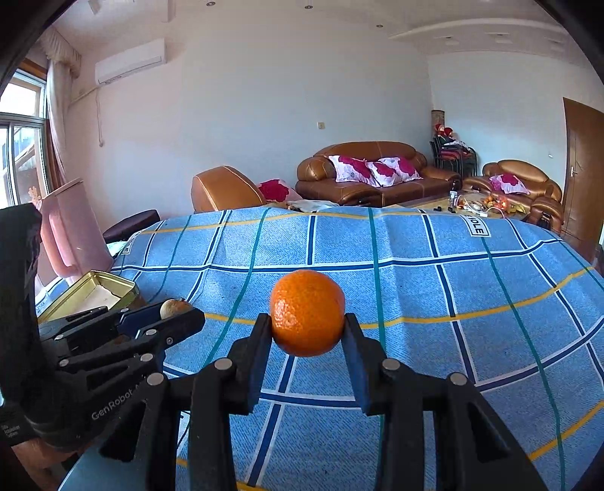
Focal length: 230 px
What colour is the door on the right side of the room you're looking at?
The door is brown.

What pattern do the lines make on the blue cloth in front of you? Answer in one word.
Plaid

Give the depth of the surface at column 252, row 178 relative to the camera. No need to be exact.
About 2.4 m.

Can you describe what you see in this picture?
My gripper is holding a round orange fruit in front of a blue cloth-covered surface, with brown sofas, cushions and a door in the room behind it.

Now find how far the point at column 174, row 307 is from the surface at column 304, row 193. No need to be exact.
About 2.3 m.

